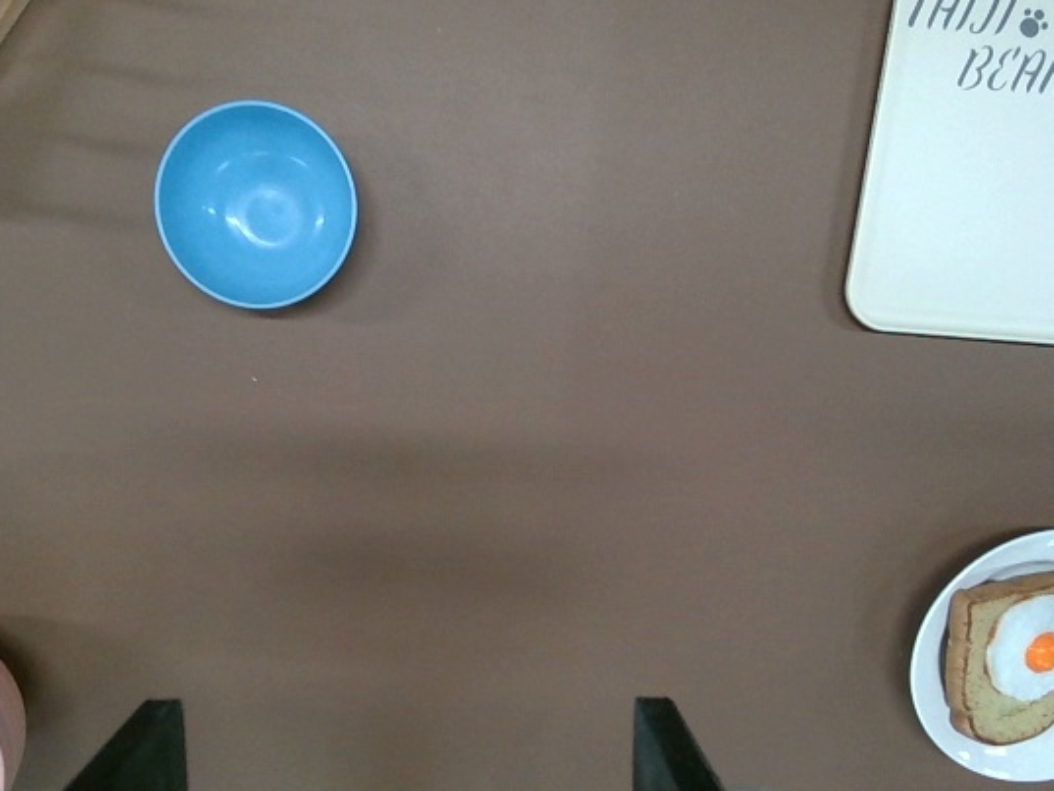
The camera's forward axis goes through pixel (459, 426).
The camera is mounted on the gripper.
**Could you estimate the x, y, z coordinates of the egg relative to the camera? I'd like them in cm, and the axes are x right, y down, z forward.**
(45.1, 18.0, 59.4)

